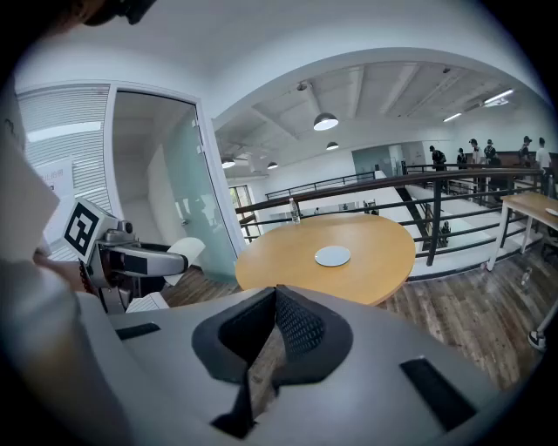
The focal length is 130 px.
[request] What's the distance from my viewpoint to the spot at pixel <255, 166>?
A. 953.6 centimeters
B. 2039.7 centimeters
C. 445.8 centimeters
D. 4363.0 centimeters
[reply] C. 445.8 centimeters
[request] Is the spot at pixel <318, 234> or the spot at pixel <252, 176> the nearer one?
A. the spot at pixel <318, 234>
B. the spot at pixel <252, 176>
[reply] A. the spot at pixel <318, 234>
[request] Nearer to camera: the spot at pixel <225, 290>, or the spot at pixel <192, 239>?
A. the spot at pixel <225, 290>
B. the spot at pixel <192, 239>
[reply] B. the spot at pixel <192, 239>
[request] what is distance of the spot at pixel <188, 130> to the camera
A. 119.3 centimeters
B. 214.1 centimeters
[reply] A. 119.3 centimeters
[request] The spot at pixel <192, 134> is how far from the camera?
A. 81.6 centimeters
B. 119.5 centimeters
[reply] B. 119.5 centimeters
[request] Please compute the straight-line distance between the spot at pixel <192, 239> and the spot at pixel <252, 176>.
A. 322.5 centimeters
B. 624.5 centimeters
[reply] B. 624.5 centimeters
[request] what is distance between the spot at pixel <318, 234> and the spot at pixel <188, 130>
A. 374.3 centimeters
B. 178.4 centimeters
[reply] B. 178.4 centimeters
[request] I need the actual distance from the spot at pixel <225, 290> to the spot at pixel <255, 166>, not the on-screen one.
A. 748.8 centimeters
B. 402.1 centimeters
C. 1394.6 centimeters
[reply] B. 402.1 centimeters
